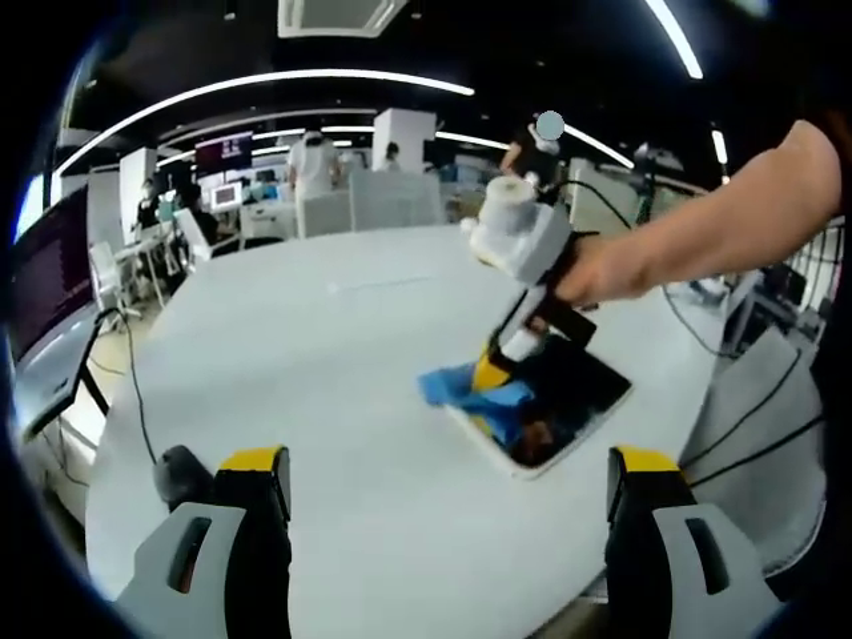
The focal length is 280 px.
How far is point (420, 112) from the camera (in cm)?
429.6
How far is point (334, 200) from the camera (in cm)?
162.8
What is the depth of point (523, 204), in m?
0.188
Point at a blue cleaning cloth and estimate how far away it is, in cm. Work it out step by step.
Pixel: (445, 386)
Opposite edges: (435, 370), (520, 418)
Size in pixels = sqrt((520 - 435)^2 + (418 - 370)^2) = 98 px
Real size: about 10.3 cm
Depth = focal length * real size / size in pixels = 280 * 10.3 / 98 = 29.4 cm
